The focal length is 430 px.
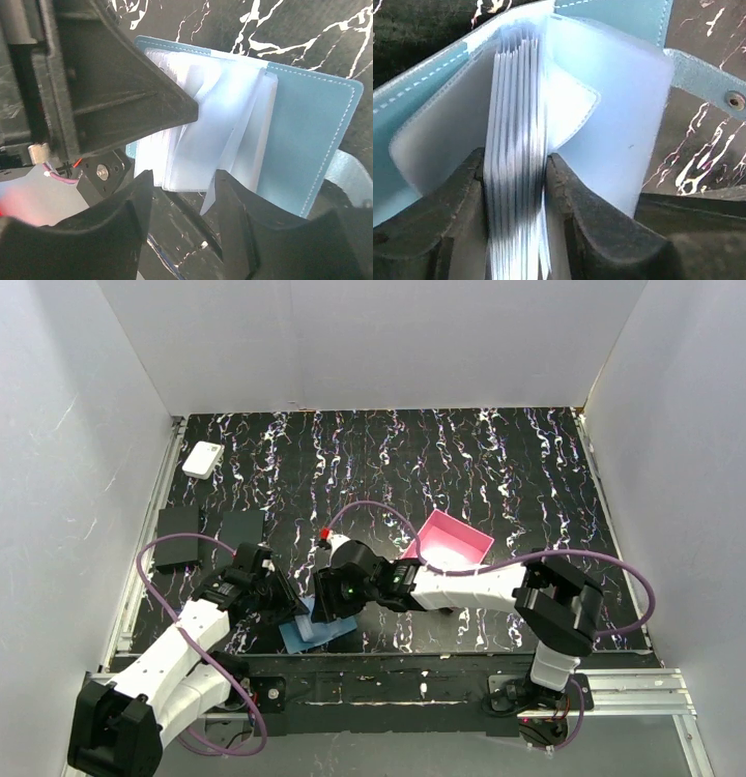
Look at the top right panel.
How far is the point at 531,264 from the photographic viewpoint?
14.9cm

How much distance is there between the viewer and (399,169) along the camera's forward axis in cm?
13.8

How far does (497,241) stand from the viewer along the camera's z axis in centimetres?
13.8

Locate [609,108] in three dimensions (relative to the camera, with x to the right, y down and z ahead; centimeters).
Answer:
(2.1, -1.4, 18.4)

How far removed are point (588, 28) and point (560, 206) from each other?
84 mm

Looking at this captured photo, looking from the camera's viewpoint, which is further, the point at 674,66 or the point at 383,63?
the point at 674,66

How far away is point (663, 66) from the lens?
0.603 ft

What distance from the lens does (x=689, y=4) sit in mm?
205

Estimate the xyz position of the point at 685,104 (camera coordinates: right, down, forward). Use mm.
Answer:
(74, -21, 261)

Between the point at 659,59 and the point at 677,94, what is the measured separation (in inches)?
2.85

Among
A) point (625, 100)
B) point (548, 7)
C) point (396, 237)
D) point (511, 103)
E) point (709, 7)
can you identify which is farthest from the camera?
point (709, 7)

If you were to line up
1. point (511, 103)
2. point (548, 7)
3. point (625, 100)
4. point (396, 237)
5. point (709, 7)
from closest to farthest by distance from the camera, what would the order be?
point (396, 237)
point (511, 103)
point (548, 7)
point (625, 100)
point (709, 7)

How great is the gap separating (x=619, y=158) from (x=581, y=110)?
45 millimetres

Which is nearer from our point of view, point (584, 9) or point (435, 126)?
point (435, 126)

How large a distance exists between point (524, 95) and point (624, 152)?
0.263 feet

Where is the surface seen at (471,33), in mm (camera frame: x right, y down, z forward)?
(-30, -36, 140)

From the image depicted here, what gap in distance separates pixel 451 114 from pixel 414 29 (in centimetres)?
3.1

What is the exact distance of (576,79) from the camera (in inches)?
6.62

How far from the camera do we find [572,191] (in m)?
0.105

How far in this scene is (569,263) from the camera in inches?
3.20

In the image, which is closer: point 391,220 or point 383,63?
point 391,220

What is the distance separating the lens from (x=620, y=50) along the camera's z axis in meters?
0.169

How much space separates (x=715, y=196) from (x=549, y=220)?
11.40 inches
